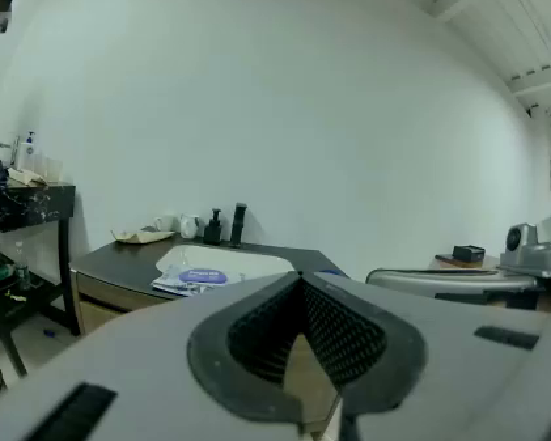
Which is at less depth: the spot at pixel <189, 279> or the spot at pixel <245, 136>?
the spot at pixel <189, 279>
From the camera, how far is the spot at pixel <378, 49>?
0.743 meters
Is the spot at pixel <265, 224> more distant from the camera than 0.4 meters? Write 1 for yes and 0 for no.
1
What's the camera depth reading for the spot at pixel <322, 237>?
0.959 meters
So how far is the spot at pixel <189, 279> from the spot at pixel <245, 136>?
0.613 meters
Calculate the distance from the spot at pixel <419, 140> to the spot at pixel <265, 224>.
0.992 meters
